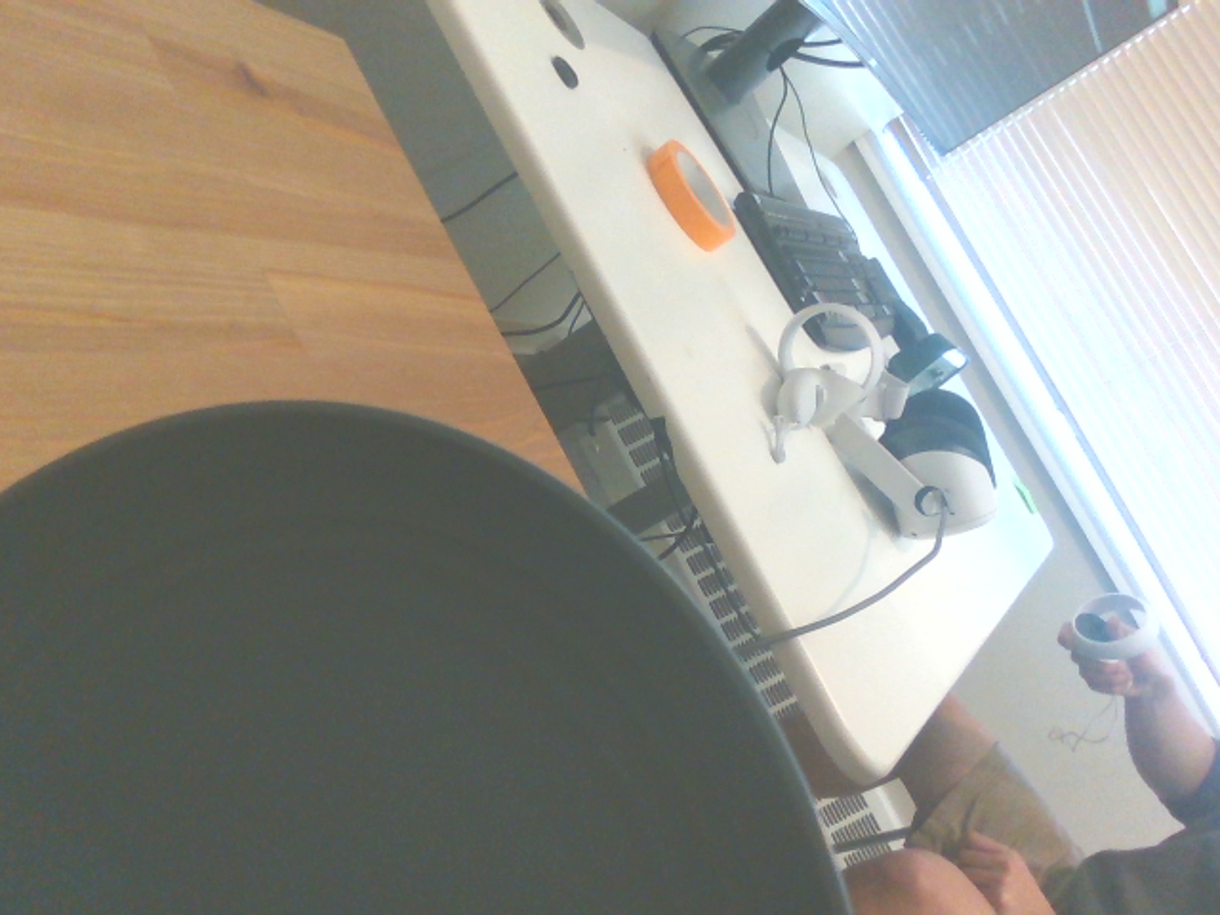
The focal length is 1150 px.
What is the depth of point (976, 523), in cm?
112.4
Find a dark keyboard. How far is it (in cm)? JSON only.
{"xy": [814, 262], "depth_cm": 136.5}
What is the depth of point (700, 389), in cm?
87.5
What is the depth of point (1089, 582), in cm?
232.5
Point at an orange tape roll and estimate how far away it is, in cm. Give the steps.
Pixel: (683, 185)
Edge pixels: (659, 149), (722, 243)
Span in the image = sqrt((722 - 659)**2 + (243 - 149)**2) = 113 px
Real span ~ 10.3 cm
Distance from the camera = focal length * real span / span in the image = 1150 * 10.3 / 113 = 104.8 cm
